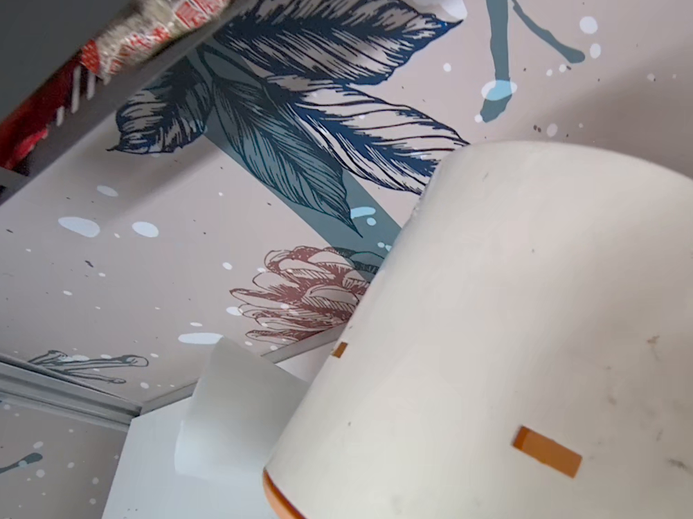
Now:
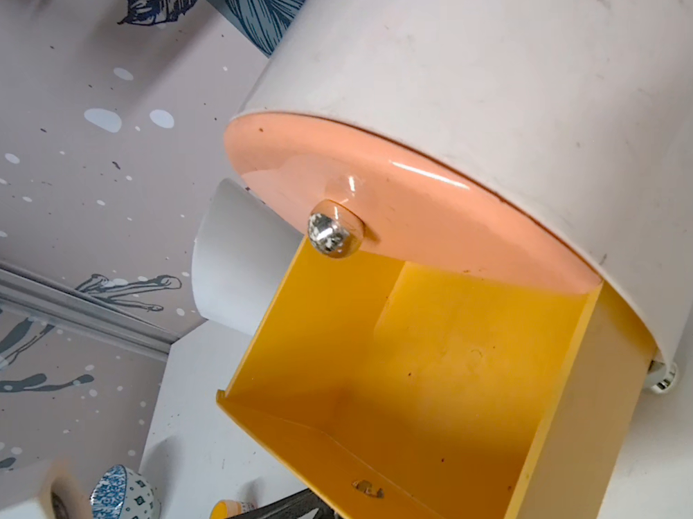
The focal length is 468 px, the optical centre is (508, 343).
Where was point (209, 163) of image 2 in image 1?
[193, 268]
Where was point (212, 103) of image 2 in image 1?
[203, 220]
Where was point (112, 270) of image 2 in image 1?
[72, 348]
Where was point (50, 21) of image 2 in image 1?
hidden
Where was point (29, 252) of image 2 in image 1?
out of view
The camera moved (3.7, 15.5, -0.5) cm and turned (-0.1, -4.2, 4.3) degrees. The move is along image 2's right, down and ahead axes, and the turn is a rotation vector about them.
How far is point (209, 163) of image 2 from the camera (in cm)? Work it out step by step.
In image 1: (193, 268)
Lens distortion: small, but non-square pixels can throw off triangulation
Estimated depth ≈ 59.1 cm
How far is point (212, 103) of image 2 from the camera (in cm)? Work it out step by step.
In image 1: (203, 220)
Lens distortion: small, but non-square pixels can throw off triangulation
Estimated depth ≈ 53.2 cm
